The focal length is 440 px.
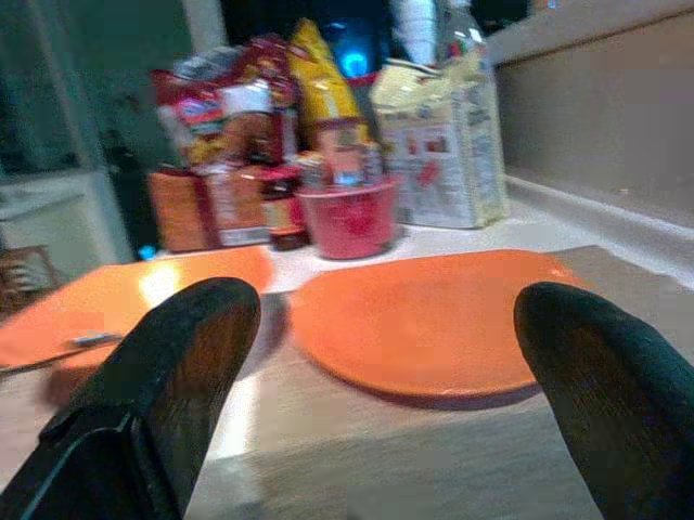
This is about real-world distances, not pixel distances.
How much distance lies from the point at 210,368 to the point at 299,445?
0.183 metres

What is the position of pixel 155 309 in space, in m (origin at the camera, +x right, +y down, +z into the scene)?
(-0.035, 0.009, 0.077)

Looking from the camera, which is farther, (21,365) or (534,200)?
(534,200)

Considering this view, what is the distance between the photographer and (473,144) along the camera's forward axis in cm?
54.0

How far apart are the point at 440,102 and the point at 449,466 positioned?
0.410 metres

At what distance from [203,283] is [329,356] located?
22.1 cm

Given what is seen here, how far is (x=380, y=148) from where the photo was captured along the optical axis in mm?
629

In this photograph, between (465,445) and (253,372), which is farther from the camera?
(253,372)

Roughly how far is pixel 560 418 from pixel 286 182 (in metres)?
0.533

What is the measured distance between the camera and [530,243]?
495 mm

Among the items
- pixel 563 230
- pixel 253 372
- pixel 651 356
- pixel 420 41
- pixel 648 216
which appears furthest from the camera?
pixel 420 41

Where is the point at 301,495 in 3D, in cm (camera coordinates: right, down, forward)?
(-2.9, 13.6, 25.1)

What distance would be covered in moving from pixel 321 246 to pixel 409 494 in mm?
334

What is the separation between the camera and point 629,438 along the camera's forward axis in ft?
0.214

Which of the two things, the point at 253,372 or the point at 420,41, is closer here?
the point at 253,372

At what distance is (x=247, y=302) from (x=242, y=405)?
0.205 m

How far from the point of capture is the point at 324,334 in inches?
13.14

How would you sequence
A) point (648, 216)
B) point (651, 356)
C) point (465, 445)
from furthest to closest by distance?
point (648, 216) > point (465, 445) > point (651, 356)

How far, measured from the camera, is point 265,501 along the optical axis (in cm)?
25.2

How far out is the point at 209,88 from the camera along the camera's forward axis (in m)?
0.601

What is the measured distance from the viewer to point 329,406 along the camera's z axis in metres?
0.266

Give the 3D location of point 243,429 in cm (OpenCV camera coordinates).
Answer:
(-6.4, 10.0, 25.8)

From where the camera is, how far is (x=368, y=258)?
0.530m
